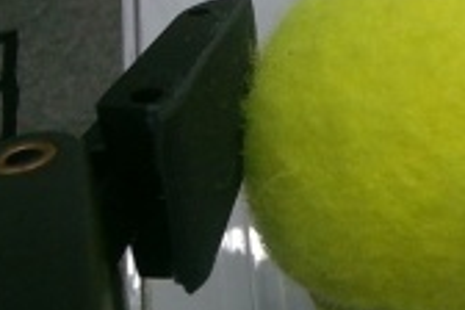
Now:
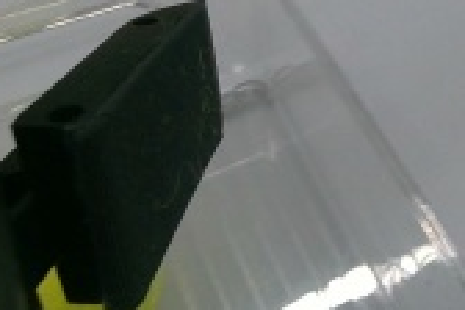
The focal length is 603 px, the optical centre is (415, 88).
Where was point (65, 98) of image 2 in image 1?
on the gripper
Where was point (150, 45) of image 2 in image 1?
on the gripper
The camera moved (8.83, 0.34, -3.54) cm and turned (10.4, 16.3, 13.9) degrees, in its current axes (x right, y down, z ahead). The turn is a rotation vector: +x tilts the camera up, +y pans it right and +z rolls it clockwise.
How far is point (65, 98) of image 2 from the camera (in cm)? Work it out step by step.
Match in image 1: it moves with the camera, so can't triangulate
Depth by eye ≈ 7.2 cm
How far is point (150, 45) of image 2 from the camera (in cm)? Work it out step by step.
Match in image 1: it moves with the camera, so can't triangulate
Depth by eye ≈ 8.4 cm
